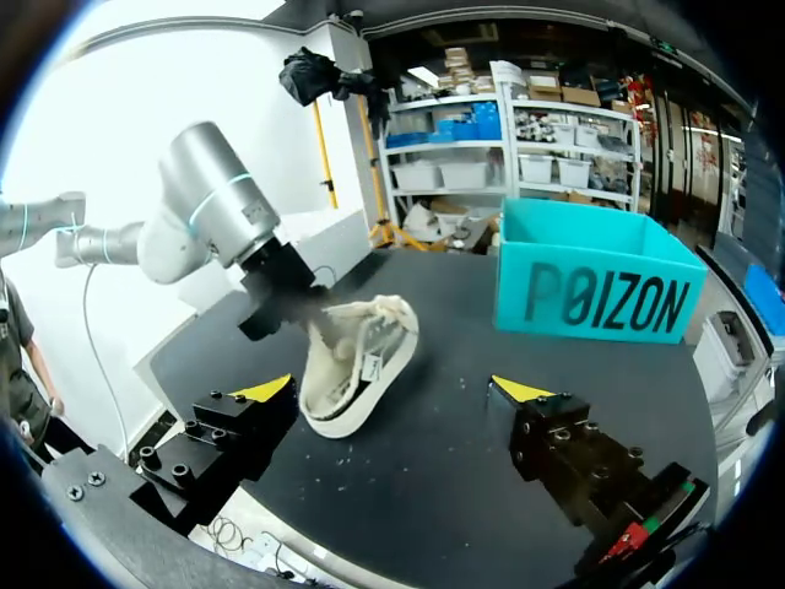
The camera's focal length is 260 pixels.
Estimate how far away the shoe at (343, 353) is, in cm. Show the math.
Real size ≈ 12.8 cm
Opposite edges: (308, 327), (388, 387)
Size in pixels = √((388 - 308)² + (387 - 327)²) = 100 px
Distance from the camera = focal length · real size / size in pixels = 260 · 12.8 / 100 = 33.3 cm
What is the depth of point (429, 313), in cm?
47.8
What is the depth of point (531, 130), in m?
1.57
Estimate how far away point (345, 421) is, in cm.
26.9
